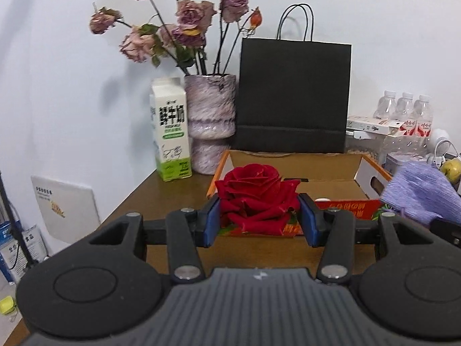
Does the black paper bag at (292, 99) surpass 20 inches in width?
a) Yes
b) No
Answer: b
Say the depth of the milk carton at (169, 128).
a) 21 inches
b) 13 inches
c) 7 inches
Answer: a
